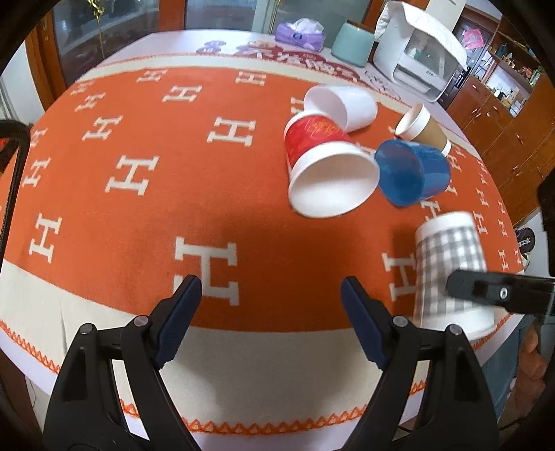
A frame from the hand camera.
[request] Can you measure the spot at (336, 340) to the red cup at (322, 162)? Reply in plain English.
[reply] Measured in 3D, the distance from the spot at (336, 340) to the red cup at (322, 162) is 13 cm.
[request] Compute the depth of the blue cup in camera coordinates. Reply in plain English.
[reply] As far as I can tell, the blue cup is 18 cm from the camera.
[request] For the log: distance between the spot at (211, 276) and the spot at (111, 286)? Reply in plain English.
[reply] distance from the spot at (211, 276) to the spot at (111, 286) is roughly 8 cm
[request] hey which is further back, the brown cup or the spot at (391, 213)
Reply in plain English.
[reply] For the brown cup versus the spot at (391, 213), the deeper object is the brown cup.
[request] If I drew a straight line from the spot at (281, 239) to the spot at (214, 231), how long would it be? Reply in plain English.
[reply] Between the spot at (281, 239) and the spot at (214, 231), the distance is 5 cm.
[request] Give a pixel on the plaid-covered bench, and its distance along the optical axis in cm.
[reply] I don't see the plaid-covered bench anywhere in the frame.
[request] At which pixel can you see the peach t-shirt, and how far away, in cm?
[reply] I can't find the peach t-shirt in this picture.
